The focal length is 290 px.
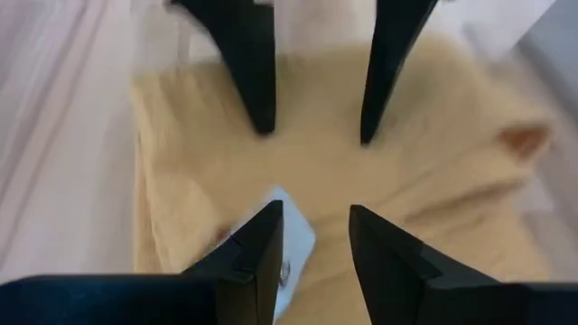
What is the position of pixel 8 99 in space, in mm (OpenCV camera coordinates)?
(-169, -38, 174)

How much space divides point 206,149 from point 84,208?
0.069 metres

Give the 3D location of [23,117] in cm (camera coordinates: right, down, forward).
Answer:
(-15.7, -2.7, 17.0)

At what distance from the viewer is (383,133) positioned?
0.579 ft

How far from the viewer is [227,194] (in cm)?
15.6

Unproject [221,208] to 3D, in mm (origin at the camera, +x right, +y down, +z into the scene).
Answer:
(-35, 23, 151)

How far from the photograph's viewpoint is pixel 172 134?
0.161 metres

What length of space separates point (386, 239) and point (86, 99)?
0.636 ft

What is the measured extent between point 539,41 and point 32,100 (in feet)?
1.172

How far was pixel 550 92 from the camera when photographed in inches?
8.58

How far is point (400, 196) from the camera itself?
0.525 ft

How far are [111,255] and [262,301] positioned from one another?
112 mm

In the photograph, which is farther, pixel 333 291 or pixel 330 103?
pixel 330 103

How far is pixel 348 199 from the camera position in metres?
0.160

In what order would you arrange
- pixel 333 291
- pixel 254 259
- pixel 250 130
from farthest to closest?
pixel 250 130 > pixel 333 291 > pixel 254 259

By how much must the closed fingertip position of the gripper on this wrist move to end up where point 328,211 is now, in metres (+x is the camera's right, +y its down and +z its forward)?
(0.010, 0.007, 0.047)

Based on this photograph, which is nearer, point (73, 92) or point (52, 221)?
point (52, 221)

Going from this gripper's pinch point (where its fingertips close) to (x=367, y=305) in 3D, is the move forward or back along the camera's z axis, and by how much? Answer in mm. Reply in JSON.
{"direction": "back", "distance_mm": 22}

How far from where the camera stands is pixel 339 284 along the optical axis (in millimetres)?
142

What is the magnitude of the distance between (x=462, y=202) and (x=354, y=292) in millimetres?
79

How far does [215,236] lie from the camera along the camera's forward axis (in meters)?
0.141

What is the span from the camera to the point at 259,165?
0.547 ft

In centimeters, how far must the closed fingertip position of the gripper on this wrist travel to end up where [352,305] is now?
6.2

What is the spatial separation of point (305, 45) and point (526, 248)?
0.191m

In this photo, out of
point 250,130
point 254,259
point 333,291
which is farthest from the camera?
point 250,130

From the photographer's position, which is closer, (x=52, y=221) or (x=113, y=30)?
(x=52, y=221)

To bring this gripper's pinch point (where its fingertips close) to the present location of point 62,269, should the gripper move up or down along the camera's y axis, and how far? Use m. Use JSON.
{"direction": "down", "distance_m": 0.032}
